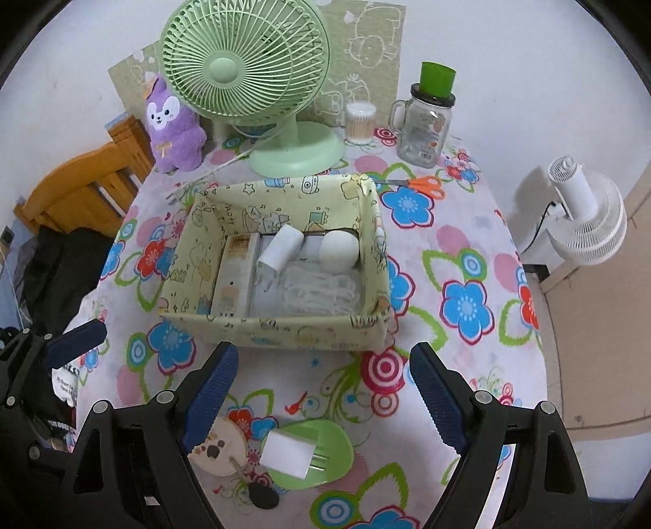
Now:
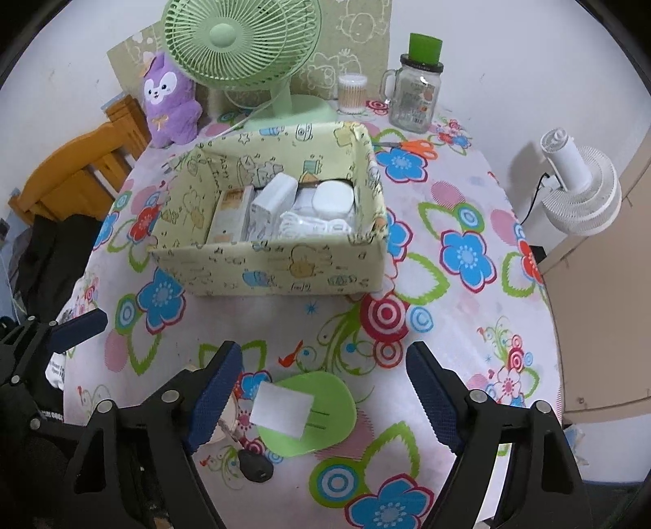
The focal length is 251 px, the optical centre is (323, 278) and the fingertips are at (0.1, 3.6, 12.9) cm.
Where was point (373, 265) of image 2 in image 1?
[374, 340]
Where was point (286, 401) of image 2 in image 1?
[291, 445]
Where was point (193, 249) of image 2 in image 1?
[204, 320]
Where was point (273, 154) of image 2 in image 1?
[279, 205]
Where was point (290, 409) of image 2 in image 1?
[295, 452]
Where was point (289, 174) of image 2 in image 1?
[295, 226]
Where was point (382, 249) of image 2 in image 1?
[383, 328]
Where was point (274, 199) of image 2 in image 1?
[280, 257]
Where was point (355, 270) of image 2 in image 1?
[357, 341]
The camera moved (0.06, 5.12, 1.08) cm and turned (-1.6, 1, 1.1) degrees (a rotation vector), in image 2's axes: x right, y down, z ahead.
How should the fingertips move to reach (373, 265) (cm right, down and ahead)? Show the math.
Same point in image 1: (374, 340)
Lens distortion: small
With the camera's turn undone = (374, 340) rotated by (1.6, -1, -1.1) degrees = (370, 331)
Disparity in y = 331 - 265 = 66 px
Pixels from centre = 331 - 278 = 53 px
Depth = (focal length * move down - pixels from centre * move ahead) / disparity = (251 * 5.12 - 53 * 1.08) / 66 = (1285.12 - 57.24) / 66 = 1227.88 / 66 = 18.6 cm
Right of the camera = (x - centre x) * depth / focal length = (373 - 323) * 18.6 / 251 = 3.7 cm
Down from the camera = (y - centre y) * depth / focal length = (265 - 278) * 18.6 / 251 = -1.0 cm
Offset = (right, down, depth) - fingertips = (3.7, -1.0, 18.6) - (0.1, 3.6, 12.9) = (3.6, -4.6, 5.7) cm
If I closed now, would that point be between the fingertips? no
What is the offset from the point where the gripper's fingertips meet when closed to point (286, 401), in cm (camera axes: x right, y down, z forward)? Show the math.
Same point in image 1: (291, 445)
Lens distortion: too large to triangulate
Estimated depth ≈ 18.0 cm
Right of the camera ≈ -3.0 cm
Down from the camera ≈ 9.8 cm
Offset = (right, down, depth) - fingertips = (-3.0, 9.8, 18.0) - (0.1, 3.6, 12.9) = (-3.1, 6.2, 5.1) cm
If I closed now, would that point be between the fingertips? no
